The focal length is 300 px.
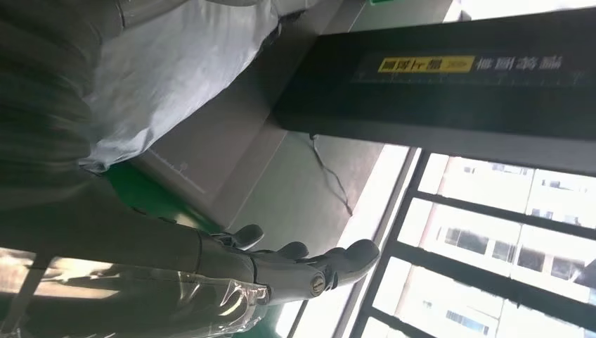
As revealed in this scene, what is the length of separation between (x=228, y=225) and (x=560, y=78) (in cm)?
32.8

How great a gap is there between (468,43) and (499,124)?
99mm

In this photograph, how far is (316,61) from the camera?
1.192 ft

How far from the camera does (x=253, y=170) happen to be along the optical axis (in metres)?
0.35

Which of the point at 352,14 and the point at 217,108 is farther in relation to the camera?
the point at 352,14

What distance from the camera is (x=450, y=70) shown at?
275mm

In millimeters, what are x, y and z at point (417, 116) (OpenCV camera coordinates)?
(106, -50, 266)

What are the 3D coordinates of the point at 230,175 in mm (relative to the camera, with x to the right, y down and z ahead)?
(-71, 3, 326)

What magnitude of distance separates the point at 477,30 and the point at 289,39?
19.4 cm

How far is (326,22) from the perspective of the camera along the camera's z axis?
40.0 cm

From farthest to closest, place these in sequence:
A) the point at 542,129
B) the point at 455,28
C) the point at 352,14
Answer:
the point at 352,14 > the point at 455,28 > the point at 542,129

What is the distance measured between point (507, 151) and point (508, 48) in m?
0.10

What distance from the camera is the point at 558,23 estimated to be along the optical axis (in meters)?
0.26

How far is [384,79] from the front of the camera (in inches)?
11.91

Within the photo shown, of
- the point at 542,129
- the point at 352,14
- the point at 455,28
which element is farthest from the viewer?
the point at 352,14

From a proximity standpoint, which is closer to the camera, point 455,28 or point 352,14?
point 455,28

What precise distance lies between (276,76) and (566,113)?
264mm

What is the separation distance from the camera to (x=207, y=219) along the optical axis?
0.32 m

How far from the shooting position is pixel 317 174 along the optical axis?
0.50 meters

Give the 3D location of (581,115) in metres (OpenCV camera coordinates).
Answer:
(0.202, -0.041, 0.212)

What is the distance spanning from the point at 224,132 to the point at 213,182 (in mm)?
52

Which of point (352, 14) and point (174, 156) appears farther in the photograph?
point (352, 14)

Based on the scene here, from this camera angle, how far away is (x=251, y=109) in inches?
12.96
